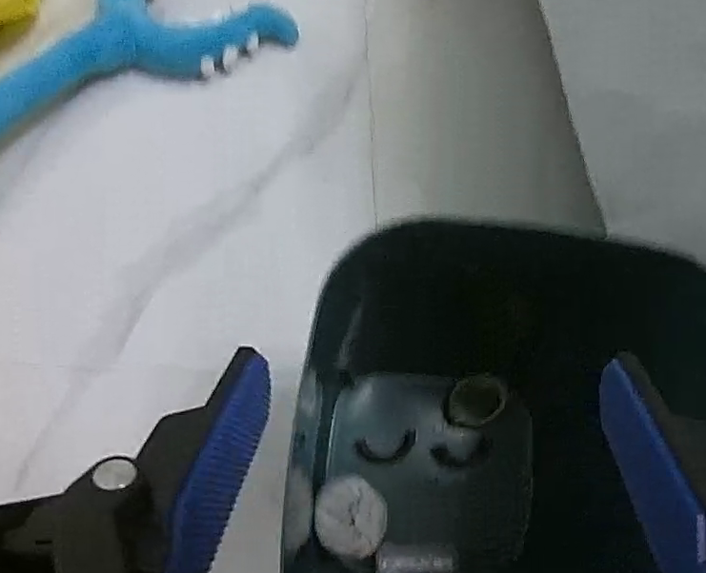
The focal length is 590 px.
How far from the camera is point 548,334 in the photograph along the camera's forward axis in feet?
1.275

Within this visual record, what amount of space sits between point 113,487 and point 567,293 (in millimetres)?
289

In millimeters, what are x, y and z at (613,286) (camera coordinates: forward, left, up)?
(300, -142, -2)

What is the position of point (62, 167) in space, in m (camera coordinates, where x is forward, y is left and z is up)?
(0.556, 0.310, 0.115)

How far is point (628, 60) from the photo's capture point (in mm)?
334

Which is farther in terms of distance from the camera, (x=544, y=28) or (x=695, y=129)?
(x=544, y=28)

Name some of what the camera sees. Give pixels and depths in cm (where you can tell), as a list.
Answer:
- small grey roll (414, 569): 44.0 cm
- round grey wad (353, 517): 43.8 cm
- blue plush grabber toy (85, 53): 54.6 cm
- dark teal trash bin (514, 303): 34.0 cm
- cardboard ring (481, 403)

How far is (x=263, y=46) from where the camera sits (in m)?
0.626

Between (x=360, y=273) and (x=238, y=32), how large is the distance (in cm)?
43.9

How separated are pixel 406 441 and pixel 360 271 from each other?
0.886 ft

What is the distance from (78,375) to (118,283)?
3.77 inches

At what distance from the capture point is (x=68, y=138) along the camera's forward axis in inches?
22.30

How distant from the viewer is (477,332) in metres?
0.401

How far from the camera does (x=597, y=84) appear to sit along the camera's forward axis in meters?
0.373

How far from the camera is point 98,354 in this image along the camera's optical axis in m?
0.504

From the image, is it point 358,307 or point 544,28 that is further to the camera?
point 544,28

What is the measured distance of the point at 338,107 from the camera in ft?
1.996
